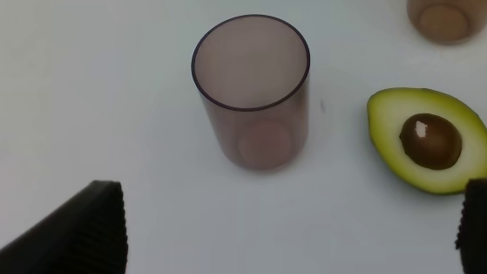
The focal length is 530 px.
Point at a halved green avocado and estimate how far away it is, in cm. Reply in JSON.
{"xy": [434, 142], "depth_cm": 33.9}
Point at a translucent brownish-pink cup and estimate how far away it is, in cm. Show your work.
Pixel: (250, 62)
Edge pixels: (250, 15), (250, 168)
Size in pixels = 168 − 15 = 153 px
True size ≈ 10.9 cm
Depth = focal length × true size ÷ size in pixels = 530 × 10.9 ÷ 153 = 37.8 cm
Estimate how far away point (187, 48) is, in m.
0.452
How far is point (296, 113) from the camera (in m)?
0.327
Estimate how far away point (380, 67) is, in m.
0.430
